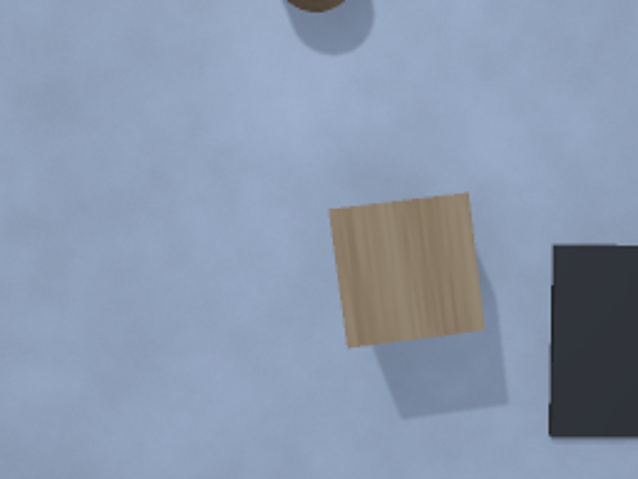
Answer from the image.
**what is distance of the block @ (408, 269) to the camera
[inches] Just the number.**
7.1

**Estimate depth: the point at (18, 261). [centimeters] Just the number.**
27.3

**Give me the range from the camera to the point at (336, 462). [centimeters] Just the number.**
23.9

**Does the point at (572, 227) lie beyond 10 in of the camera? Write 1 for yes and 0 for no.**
0

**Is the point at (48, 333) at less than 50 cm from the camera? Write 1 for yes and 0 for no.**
1

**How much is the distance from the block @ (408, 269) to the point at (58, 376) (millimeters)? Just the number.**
189

